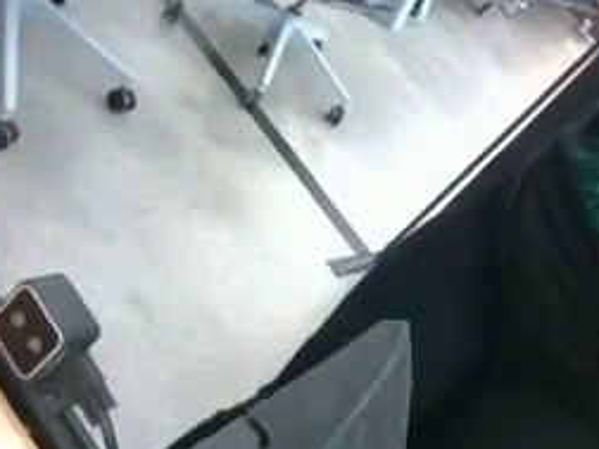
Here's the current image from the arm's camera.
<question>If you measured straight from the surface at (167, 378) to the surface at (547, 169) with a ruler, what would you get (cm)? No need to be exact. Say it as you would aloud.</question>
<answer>ninety-six centimetres</answer>
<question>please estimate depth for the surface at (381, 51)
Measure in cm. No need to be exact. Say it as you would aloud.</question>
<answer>two hundred ninety-seven centimetres</answer>
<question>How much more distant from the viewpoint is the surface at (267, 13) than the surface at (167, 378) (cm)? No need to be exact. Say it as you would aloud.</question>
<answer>one hundred sixteen centimetres</answer>
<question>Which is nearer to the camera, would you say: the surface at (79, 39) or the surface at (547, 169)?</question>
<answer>the surface at (547, 169)</answer>
